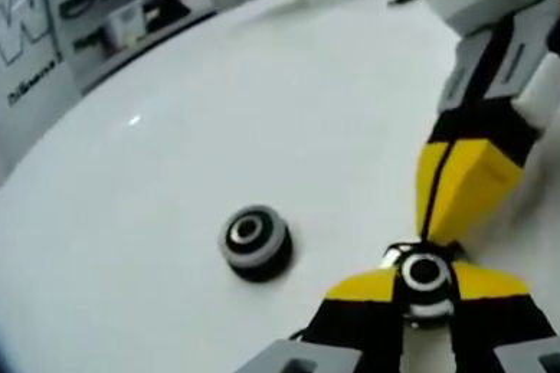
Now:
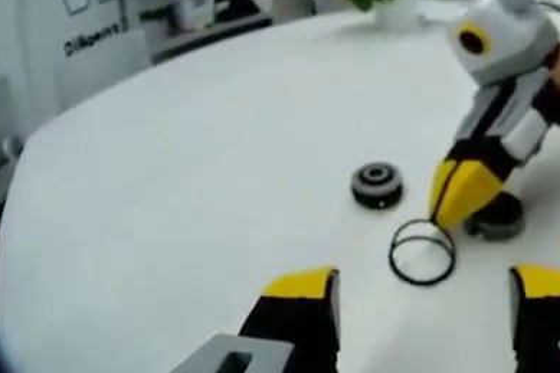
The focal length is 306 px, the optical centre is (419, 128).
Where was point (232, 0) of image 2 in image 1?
[161, 7]
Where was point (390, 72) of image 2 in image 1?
[303, 55]
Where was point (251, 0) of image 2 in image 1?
[180, 2]
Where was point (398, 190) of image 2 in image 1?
[284, 251]
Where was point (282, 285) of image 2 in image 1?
on the gripper
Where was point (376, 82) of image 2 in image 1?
[283, 72]
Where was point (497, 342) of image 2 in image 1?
out of view
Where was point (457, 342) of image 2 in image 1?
out of view
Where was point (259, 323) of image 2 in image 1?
on the gripper
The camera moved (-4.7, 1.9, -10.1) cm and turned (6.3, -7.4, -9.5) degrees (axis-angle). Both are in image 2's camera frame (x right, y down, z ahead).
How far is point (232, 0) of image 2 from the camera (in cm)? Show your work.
Match in image 1: (161, 7)
Lens distortion: too large to triangulate
Depth by eye ≈ 208.4 cm
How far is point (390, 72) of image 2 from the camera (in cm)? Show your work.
Match in image 1: (303, 55)
Lens distortion: too large to triangulate
Depth by eye ≈ 54.6 cm
